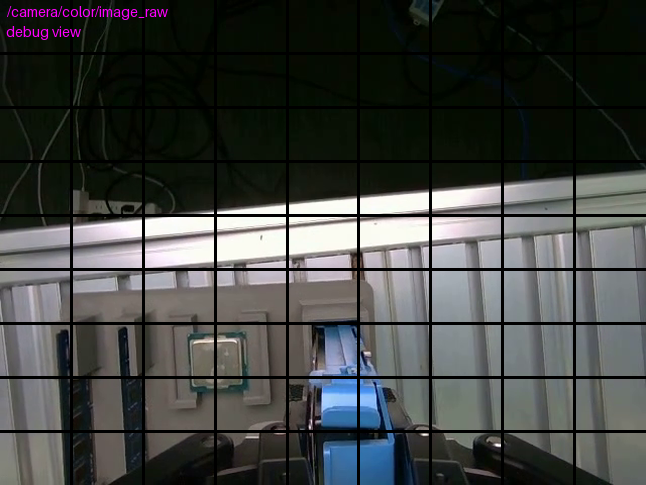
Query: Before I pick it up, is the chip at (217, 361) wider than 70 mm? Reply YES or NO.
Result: NO
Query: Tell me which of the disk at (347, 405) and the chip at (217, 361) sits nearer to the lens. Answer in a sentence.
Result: In the depth comparison of the disk at (347, 405) and the chip at (217, 361), the closer one is the disk.
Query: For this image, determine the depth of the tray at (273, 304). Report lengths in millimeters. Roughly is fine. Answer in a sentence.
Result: As far as I can tell, the tray at (273, 304) is 266 mm from the camera.
